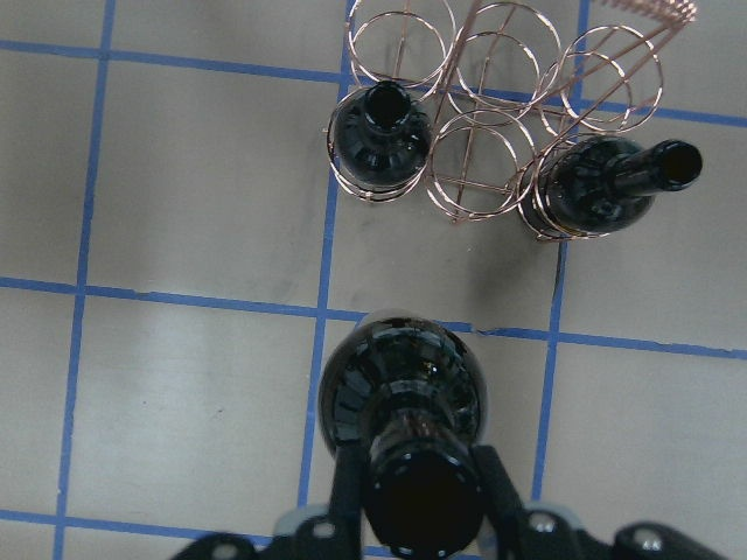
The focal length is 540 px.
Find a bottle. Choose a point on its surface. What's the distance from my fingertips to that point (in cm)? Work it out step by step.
Where the fingertips would meet: pixel (417, 479), depth ≈ 16.0 cm
Bottle: pixel (600, 187), depth ≈ 37.4 cm
Ahead = object depth - fingertip depth = 37.4 - 16.0 = 21.4 cm
Right of the fingertips ≈ 14.2 cm
Down from the fingertips ≈ -12.2 cm
Total distance = √(ahead² + right² + down²) = √(21.4² + 14.2² + (-12.2)²) = 28.4 cm
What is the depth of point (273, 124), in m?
0.545
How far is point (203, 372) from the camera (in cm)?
54.9
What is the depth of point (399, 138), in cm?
36.5
